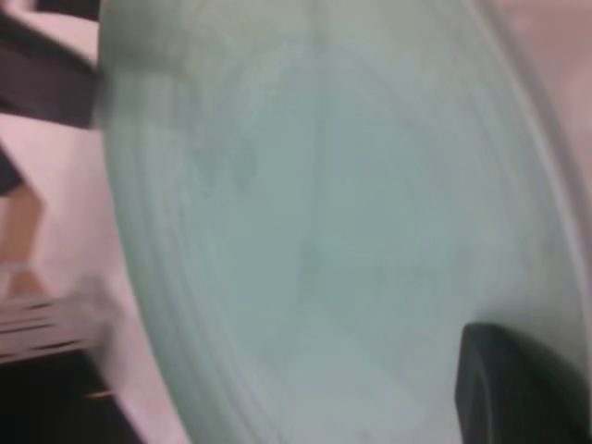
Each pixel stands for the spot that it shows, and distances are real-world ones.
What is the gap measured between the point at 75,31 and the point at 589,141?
1.558 ft

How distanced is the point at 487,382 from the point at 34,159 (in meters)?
0.604

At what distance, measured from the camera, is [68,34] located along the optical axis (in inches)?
21.68

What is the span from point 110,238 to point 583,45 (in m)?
0.397

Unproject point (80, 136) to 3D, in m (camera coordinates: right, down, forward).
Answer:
(-0.200, -0.086, 0.540)

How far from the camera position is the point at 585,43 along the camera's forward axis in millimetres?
234

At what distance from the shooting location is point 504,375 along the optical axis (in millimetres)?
101

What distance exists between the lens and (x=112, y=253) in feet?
1.644

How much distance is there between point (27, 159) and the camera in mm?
622

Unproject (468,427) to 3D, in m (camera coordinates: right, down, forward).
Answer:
(0.036, 0.041, 0.116)

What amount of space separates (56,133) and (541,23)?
0.476 m

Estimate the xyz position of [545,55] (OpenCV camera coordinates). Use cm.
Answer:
(11.0, -7.4, 24.6)

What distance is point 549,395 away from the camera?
100 mm

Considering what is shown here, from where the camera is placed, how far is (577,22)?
0.775 ft

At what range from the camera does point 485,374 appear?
0.103 m

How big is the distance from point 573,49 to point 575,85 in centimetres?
1.5

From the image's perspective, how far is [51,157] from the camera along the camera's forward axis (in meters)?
0.582

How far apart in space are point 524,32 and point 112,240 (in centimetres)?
37.4
